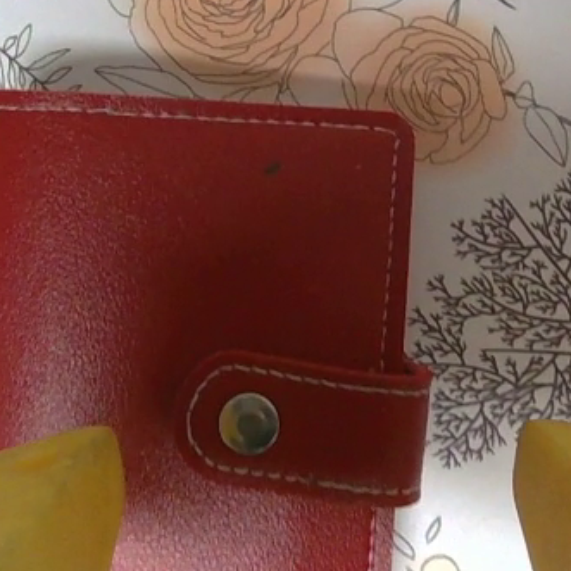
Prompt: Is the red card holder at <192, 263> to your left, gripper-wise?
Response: yep

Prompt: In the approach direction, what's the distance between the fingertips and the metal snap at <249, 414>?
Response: 1.3 centimeters

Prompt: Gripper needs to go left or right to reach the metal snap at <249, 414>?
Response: left

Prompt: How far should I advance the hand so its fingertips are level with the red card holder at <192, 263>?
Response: 2.7 centimeters

